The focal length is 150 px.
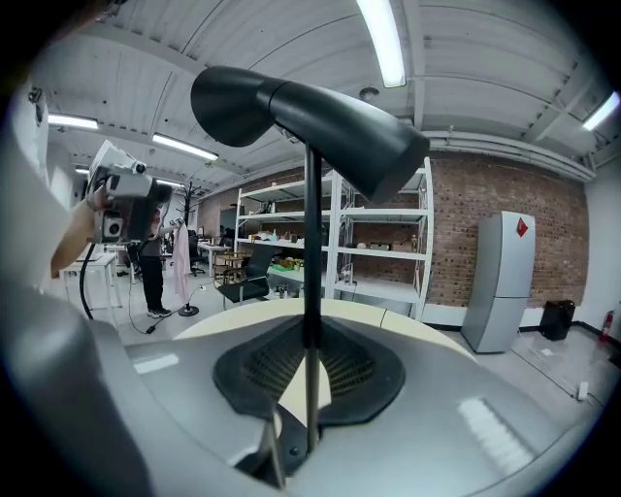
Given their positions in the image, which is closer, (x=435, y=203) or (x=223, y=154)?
(x=435, y=203)

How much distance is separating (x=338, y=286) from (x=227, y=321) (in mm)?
1245

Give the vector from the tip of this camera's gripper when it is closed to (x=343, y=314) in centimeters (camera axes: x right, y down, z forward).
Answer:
(15.7, 27.2, 55.4)

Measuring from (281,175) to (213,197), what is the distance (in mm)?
3198

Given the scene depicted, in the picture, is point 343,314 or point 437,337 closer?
point 437,337

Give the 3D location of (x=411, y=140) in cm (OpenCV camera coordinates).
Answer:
(5.9, -6.4, 6.6)

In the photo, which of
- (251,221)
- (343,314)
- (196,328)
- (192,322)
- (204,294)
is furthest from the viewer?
(251,221)

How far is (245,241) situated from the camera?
2.448 metres

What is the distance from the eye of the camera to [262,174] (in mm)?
2981

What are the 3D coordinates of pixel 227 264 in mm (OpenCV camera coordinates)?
(-1717, 357, 2678)

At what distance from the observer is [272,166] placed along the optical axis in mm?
2851

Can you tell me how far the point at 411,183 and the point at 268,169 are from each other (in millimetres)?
2751

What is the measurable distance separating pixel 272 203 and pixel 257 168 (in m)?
1.847

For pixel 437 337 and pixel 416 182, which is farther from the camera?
pixel 416 182

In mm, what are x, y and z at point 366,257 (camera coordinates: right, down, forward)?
(749, 154, 1975)

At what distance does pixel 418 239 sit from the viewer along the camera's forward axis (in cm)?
157.8

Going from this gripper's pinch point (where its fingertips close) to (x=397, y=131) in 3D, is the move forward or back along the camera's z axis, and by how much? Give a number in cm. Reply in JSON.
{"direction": "back", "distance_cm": 4.1}

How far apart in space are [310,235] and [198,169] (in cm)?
479.1

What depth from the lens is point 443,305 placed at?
57.02 inches

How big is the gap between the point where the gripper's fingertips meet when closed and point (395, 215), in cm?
160.3

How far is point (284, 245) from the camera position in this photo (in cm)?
200.0

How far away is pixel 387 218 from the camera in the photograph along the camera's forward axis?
5.576 ft

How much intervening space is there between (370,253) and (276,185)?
67.02 inches

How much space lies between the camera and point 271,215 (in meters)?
2.069

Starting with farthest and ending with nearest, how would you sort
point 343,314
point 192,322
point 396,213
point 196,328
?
point 192,322 → point 396,213 → point 343,314 → point 196,328

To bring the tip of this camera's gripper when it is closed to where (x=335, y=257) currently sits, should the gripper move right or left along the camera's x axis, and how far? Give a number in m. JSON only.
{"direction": "right", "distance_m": 0.252}

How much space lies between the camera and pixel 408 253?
3.923 feet
